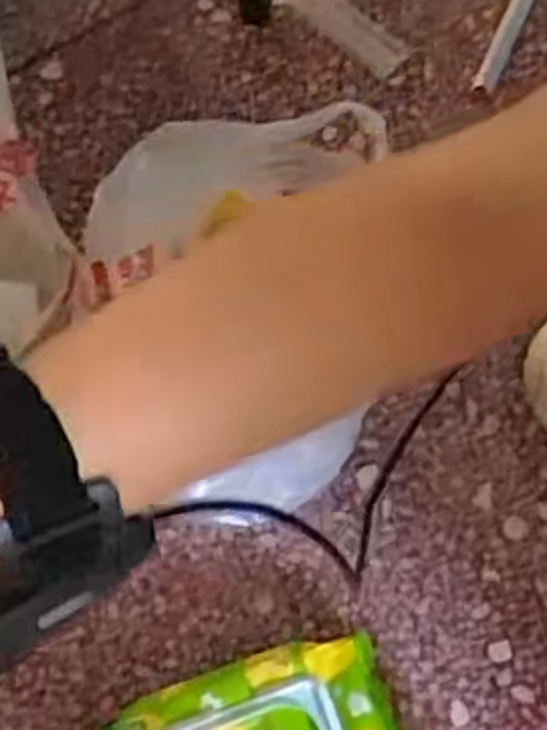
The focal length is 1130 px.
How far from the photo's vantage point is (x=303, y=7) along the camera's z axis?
2.968 feet

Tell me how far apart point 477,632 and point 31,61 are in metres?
0.532

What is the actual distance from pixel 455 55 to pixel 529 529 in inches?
15.00

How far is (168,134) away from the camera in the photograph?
66.4cm

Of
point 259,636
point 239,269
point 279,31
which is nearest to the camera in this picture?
point 239,269

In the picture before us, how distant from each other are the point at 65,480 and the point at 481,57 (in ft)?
2.217

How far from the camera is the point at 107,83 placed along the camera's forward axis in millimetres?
864

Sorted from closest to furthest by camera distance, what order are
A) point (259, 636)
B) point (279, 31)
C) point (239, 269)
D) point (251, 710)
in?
point (239, 269)
point (251, 710)
point (259, 636)
point (279, 31)

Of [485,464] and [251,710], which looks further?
[485,464]

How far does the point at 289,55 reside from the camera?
0.886 m

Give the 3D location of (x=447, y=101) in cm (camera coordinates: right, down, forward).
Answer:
(13.3, -20.2, 86.0)

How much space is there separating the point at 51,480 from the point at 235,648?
0.424 meters

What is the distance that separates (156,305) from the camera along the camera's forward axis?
0.324 meters

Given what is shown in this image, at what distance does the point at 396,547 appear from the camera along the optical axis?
28.03 inches

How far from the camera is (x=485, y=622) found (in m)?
0.691

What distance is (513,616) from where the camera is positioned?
69.2 centimetres

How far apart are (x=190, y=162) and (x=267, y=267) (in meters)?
0.351

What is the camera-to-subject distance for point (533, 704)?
0.673m

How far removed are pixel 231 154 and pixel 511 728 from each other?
377 millimetres

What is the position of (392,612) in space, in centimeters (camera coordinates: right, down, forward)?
(7.4, 15.3, 69.6)

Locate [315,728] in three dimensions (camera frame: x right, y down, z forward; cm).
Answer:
(2.4, 20.2, 62.7)

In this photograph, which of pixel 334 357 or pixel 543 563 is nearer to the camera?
pixel 334 357

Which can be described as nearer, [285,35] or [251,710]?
[251,710]
